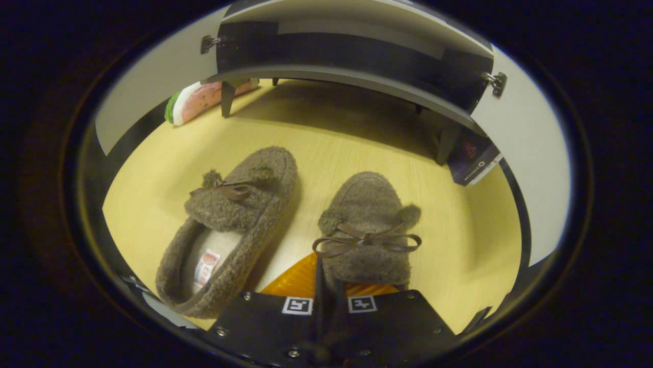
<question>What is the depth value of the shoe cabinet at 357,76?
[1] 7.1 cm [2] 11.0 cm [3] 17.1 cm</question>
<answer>[3]</answer>
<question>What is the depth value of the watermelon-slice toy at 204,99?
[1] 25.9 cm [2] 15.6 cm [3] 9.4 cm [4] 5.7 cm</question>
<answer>[1]</answer>
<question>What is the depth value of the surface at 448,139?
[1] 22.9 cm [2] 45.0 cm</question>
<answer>[1]</answer>
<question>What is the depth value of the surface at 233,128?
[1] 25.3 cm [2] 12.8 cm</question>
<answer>[1]</answer>
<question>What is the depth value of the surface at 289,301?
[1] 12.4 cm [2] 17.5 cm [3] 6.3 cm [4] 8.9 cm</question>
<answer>[3]</answer>
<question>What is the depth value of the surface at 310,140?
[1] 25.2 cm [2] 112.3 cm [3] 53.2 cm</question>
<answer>[1]</answer>
